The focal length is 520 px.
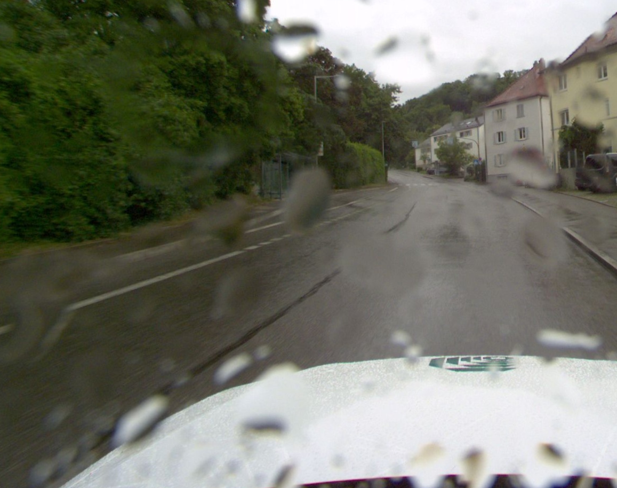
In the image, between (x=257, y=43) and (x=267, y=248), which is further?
(x=257, y=43)

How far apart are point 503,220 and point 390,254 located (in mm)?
6234

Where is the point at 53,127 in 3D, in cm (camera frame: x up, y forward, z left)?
(244, 1231, 493)

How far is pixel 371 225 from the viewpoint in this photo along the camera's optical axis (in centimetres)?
1451

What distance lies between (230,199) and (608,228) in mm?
15655

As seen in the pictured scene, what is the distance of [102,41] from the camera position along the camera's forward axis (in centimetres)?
1606

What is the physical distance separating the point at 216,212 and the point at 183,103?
4587 mm

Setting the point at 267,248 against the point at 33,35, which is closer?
the point at 267,248

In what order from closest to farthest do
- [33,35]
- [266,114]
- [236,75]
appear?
1. [33,35]
2. [236,75]
3. [266,114]

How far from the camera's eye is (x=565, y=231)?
10910 millimetres

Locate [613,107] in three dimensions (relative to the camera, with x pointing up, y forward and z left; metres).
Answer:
(8.73, 30.02, -20.18)

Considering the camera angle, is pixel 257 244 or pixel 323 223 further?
pixel 323 223

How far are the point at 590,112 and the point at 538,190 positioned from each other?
760cm

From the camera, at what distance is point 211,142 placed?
58.9ft

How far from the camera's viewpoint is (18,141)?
11.6 m

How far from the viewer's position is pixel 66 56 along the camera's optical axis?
12.6 m

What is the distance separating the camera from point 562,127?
3012 cm

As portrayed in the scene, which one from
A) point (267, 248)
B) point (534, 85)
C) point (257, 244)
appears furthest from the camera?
point (534, 85)

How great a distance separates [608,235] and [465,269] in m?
3.51

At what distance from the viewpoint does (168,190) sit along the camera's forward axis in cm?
1488

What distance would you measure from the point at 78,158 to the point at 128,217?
1.73 metres

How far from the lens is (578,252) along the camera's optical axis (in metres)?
8.13

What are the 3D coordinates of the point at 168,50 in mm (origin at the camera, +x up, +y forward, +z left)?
(6133, 17809, 4252)
